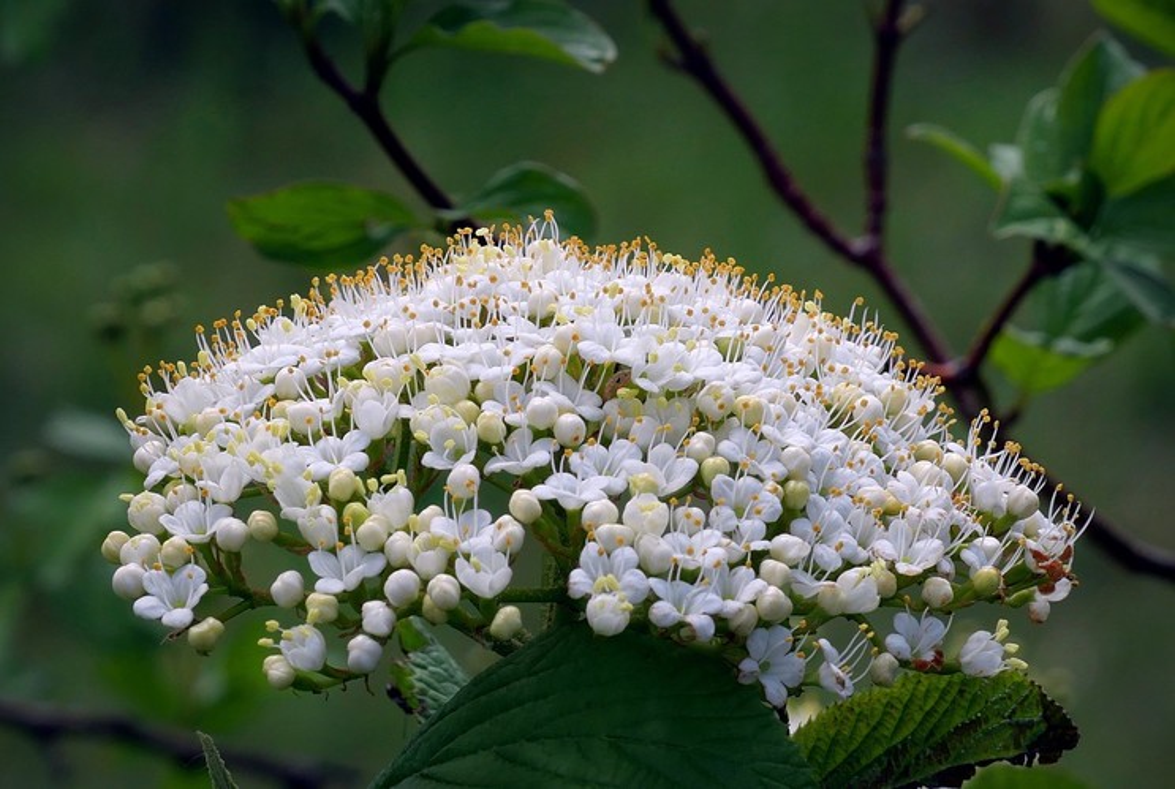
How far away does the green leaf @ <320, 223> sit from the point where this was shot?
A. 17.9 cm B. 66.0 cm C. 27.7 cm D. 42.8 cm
C. 27.7 cm
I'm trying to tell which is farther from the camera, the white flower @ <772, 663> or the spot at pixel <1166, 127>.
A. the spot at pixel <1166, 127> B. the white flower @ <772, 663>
A. the spot at pixel <1166, 127>
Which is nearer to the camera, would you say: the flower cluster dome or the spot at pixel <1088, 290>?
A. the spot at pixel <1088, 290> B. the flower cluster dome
B. the flower cluster dome
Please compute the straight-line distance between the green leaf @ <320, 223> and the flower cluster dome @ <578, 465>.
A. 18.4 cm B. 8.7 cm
B. 8.7 cm
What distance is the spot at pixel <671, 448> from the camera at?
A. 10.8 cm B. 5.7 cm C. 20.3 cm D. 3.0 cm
C. 20.3 cm
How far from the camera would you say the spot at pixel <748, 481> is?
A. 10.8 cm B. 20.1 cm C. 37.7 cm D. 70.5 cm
B. 20.1 cm
